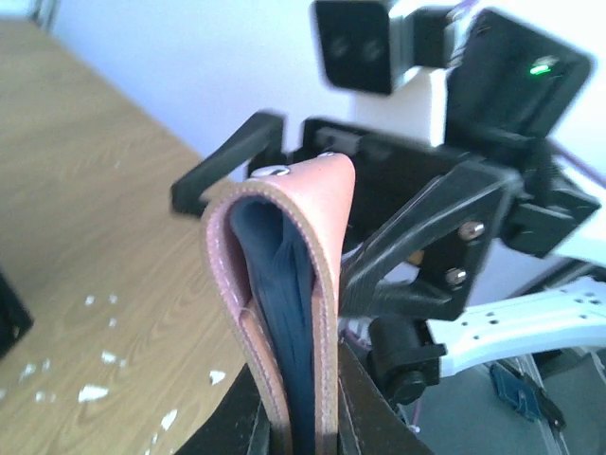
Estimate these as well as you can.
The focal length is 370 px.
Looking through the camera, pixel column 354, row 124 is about 7.7 inches away.
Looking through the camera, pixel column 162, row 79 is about 25.8 inches away.
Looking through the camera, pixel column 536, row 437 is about 28.0 inches away.
